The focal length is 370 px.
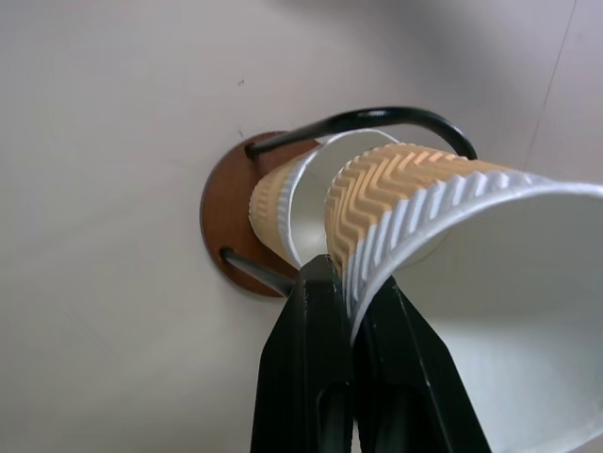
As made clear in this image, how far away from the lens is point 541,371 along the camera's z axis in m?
0.092

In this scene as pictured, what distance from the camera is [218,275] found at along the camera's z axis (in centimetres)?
23.1

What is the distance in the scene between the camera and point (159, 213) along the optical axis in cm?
21.4

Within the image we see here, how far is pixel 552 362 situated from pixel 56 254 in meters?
0.216

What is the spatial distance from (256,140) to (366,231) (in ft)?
0.576

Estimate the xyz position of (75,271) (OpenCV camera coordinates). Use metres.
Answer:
(-0.119, 0.024, 0.197)

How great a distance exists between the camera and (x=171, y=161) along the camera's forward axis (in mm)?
215

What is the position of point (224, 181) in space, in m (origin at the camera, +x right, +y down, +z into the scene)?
(-0.044, -0.027, 0.224)

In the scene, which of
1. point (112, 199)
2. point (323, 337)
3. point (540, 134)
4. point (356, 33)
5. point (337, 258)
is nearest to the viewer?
point (323, 337)

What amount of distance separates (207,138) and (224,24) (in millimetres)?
70

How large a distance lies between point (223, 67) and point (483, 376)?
0.683ft

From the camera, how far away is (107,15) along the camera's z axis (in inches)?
7.67

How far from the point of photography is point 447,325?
11.2 cm

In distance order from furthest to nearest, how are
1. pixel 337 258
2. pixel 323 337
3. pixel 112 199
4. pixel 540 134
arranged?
pixel 540 134
pixel 112 199
pixel 337 258
pixel 323 337

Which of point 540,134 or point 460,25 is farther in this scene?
point 540,134

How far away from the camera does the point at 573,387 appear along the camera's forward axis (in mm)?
87

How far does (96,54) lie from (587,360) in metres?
0.239

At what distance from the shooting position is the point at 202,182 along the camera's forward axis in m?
0.223

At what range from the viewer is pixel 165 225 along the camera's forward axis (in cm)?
21.6

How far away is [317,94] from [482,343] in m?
0.198

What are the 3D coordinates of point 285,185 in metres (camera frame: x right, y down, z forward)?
(-0.006, -0.020, 0.179)

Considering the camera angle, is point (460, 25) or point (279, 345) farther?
point (460, 25)
